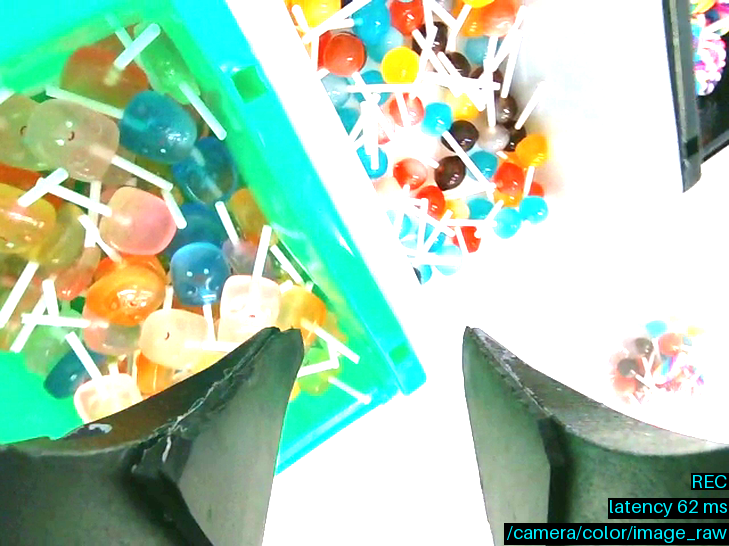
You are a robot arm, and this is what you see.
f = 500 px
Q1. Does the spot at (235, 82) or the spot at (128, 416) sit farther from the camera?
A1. spot at (235, 82)

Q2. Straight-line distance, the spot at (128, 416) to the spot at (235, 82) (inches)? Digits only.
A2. 2.9

